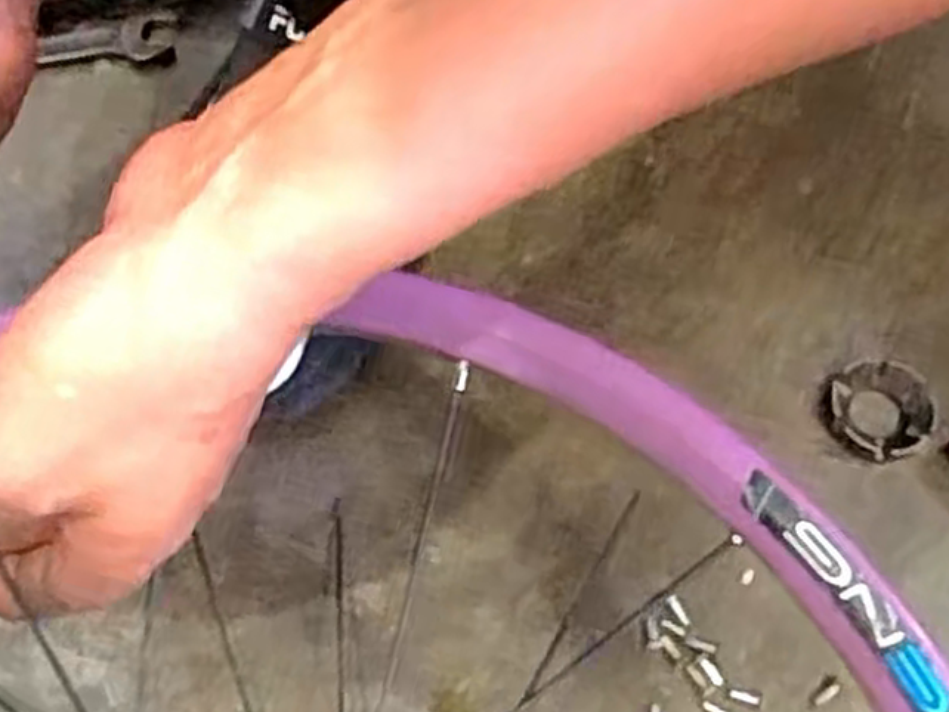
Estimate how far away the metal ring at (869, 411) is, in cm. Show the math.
Edges: (817, 411), (936, 411)
True size: about 4.8 cm
Apparent size = 936 - 817 = 119 px
Focal length: about 1120 px
Depth = focal length * true size / apparent size = 1120 * 4.8 / 119 = 45.2 cm
